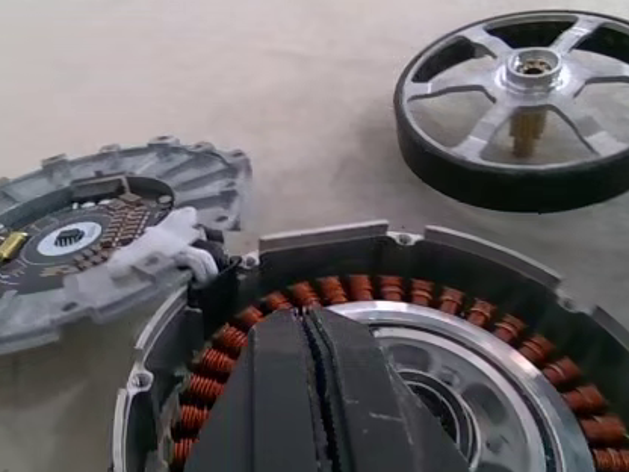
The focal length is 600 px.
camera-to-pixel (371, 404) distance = 7 cm
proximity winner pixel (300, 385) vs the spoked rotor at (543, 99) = pixel (300, 385)
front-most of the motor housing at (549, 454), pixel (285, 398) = pixel (285, 398)
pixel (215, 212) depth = 15 cm
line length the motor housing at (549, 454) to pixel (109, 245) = 10 cm
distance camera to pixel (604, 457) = 11 cm
